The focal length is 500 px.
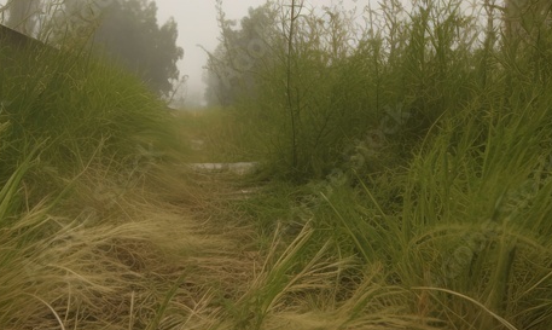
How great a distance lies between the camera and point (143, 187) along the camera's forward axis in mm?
2695

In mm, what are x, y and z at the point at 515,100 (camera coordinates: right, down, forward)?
(768, -211, 1769)

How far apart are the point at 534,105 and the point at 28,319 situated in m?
1.54

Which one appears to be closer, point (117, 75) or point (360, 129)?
point (360, 129)

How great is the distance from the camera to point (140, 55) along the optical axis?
902cm

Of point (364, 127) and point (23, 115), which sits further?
point (364, 127)

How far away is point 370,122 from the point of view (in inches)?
108

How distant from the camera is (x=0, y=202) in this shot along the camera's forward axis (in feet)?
3.70

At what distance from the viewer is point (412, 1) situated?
8.31 feet

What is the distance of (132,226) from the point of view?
1.83m

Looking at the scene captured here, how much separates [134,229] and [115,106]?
1707mm

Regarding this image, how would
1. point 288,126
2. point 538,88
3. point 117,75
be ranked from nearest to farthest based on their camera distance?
point 538,88, point 288,126, point 117,75

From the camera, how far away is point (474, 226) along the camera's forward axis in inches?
44.2

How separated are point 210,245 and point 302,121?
1164mm

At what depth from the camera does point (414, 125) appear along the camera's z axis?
251 centimetres

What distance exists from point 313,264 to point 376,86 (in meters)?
1.39

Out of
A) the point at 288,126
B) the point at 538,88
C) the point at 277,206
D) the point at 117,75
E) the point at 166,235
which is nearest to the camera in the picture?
the point at 538,88

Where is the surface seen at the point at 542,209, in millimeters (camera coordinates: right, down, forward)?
(565, 97, 1171)

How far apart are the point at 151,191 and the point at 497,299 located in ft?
6.78

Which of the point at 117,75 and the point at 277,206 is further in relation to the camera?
the point at 117,75

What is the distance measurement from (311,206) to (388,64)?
0.96 metres

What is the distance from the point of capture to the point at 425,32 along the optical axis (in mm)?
2478

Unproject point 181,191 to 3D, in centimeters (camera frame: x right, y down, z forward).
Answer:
(-58, 16, 294)
